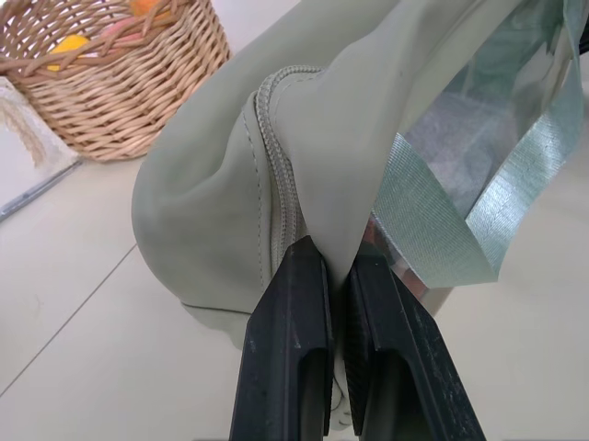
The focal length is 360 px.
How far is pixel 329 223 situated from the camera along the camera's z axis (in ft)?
0.250

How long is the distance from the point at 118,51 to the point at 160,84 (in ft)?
0.131

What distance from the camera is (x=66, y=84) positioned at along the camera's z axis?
0.270 meters

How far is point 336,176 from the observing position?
0.238ft

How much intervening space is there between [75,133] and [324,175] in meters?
0.314

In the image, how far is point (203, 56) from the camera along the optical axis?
12.65 inches

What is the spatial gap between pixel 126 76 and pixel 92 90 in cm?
2.8

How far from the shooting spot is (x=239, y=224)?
99mm

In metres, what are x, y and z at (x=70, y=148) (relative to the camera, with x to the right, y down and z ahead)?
(-0.201, -0.065, 0.324)

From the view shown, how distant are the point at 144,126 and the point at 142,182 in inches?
9.04

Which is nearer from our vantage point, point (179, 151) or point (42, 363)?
point (179, 151)

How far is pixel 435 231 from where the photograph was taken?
108 mm

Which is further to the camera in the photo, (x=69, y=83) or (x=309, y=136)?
(x=69, y=83)

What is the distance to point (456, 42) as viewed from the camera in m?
0.110

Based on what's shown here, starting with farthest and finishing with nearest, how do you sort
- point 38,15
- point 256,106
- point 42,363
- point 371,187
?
point 38,15 > point 42,363 > point 256,106 > point 371,187

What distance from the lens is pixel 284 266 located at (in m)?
0.075

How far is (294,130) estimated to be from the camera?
8.2 cm

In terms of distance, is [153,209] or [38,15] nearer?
[153,209]

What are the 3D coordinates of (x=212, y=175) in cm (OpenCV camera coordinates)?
(-2.2, -1.2, 9.8)

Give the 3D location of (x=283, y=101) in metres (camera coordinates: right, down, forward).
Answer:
(-0.003, -0.029, 0.089)

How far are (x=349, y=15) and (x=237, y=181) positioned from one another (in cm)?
7.5

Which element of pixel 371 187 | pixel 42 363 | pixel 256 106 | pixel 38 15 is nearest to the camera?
pixel 371 187

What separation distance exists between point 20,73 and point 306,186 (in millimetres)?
298
